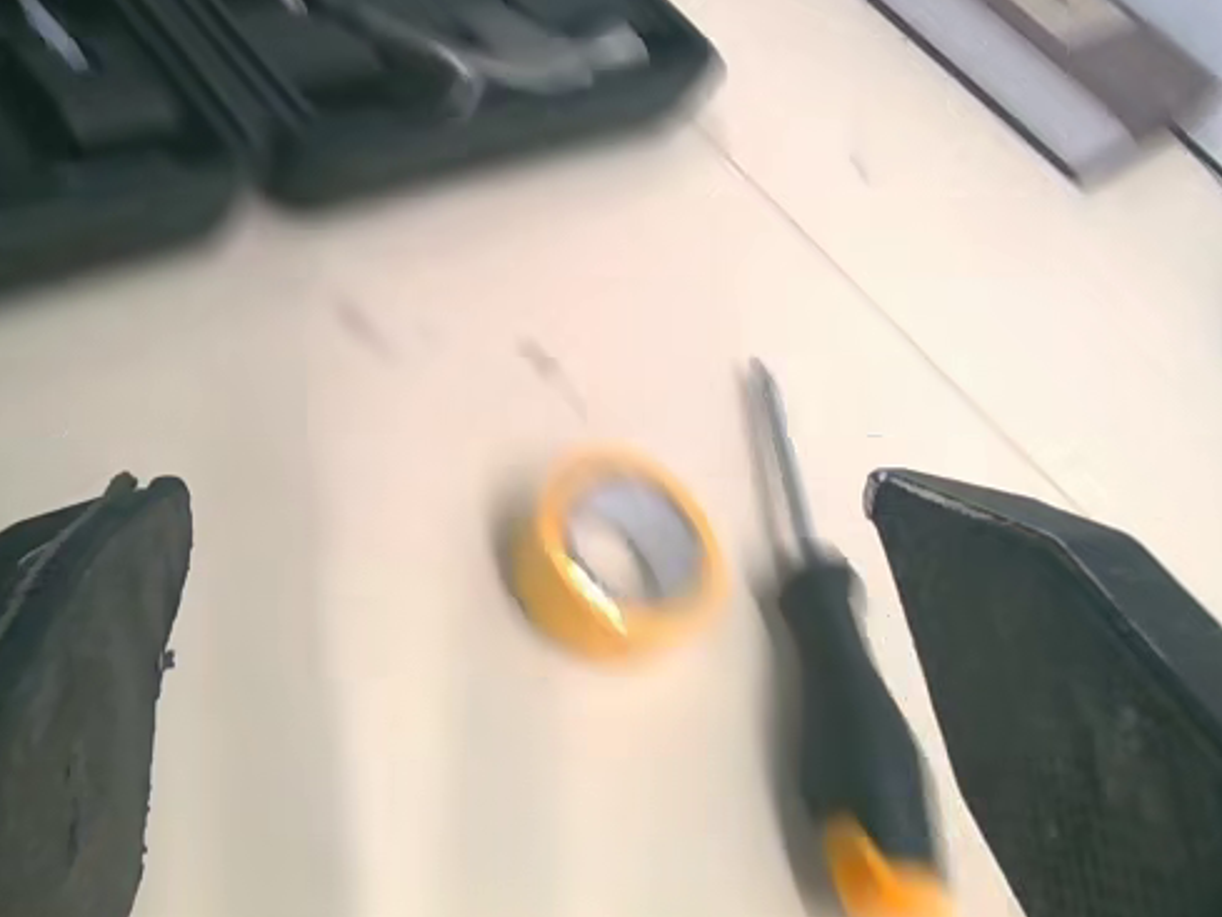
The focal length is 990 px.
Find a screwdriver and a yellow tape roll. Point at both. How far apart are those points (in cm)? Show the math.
Screwdriver: pixel (863, 790), depth ≈ 19.5 cm
Yellow tape roll: pixel (620, 573), depth ≈ 21.6 cm
Offset in the image plane ≈ 6.0 cm
Depth offset = 21.6 - 19.5 = 2.1 cm
Straight-line distance = √(offset in the image plane² + depth offset²) = √(6.0² + 2.1²) = 6.4 cm
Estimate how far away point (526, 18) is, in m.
0.32
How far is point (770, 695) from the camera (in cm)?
22.2
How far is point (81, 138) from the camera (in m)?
0.23
